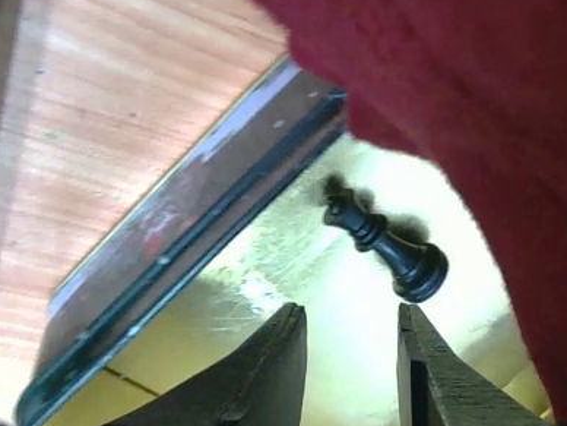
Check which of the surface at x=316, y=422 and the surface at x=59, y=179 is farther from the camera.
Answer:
The surface at x=316, y=422
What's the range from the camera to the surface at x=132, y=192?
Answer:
17.6 centimetres
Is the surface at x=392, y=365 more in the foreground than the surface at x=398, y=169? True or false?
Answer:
False
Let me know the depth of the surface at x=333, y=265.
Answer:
19.1 centimetres
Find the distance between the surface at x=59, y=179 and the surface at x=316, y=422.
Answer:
11.8 centimetres
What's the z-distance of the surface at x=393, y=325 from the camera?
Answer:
20.5 centimetres
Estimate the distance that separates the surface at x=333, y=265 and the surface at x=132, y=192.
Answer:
6.1 centimetres
